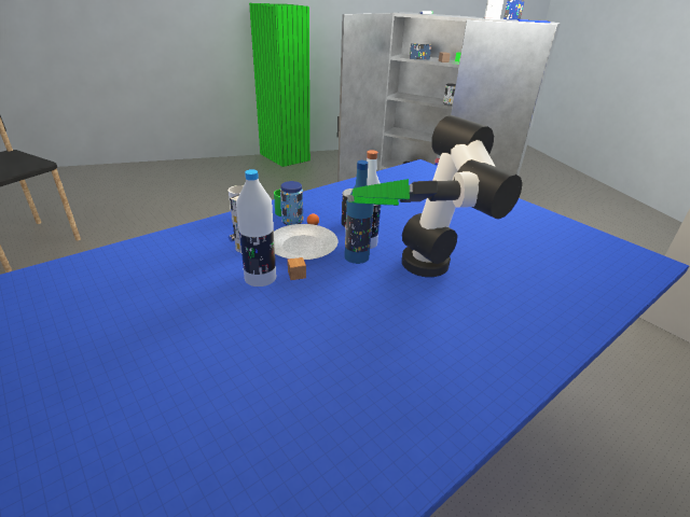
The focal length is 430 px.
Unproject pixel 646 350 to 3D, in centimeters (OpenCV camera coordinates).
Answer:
(133.2, 40.7, 188.2)

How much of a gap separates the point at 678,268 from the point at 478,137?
2.677ft

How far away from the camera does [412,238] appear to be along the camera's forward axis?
47.64 inches

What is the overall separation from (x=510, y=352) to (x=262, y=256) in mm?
648

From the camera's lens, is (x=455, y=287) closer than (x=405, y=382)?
No

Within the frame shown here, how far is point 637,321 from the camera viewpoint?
2049 millimetres

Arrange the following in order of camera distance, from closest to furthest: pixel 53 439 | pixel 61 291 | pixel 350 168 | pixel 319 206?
pixel 53 439 → pixel 61 291 → pixel 319 206 → pixel 350 168

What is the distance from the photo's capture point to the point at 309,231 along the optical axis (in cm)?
140.4

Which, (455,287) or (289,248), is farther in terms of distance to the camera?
(289,248)

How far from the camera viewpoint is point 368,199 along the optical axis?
3.339 ft

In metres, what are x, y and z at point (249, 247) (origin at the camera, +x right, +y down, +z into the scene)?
(-0.244, -0.029, 1.090)

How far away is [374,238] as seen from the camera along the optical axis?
52.39 inches

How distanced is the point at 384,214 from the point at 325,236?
0.924 ft

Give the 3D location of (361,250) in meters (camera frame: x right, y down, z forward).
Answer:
(0.049, -0.024, 1.246)

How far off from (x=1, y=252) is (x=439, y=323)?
7.362ft

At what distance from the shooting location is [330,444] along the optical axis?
0.769 m

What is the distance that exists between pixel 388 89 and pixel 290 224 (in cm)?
167.0

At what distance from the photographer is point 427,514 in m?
0.682

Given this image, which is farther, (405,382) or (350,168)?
(350,168)

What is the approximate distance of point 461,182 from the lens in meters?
0.967

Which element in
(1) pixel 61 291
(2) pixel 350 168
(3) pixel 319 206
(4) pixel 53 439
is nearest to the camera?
(4) pixel 53 439

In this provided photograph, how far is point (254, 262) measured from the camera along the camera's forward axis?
1.113 metres

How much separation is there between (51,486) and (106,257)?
2.316 feet
